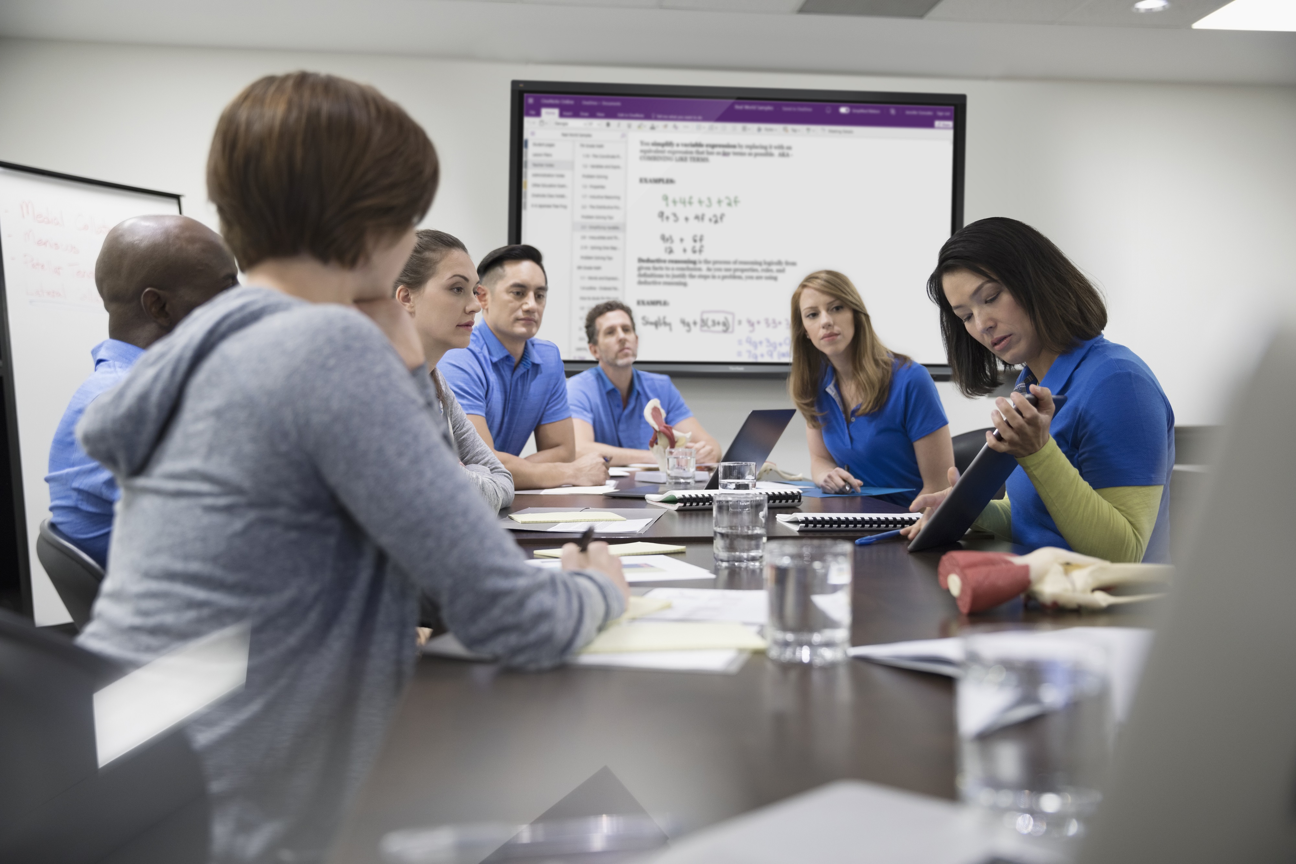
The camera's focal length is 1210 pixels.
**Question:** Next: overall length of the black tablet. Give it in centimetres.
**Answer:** 23 cm

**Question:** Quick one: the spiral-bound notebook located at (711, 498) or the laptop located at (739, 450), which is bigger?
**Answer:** The laptop

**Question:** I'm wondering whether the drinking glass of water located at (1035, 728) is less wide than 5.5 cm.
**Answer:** No

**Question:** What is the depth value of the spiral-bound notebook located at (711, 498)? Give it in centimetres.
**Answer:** 178 cm

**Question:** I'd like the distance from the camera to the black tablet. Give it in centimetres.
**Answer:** 133 cm

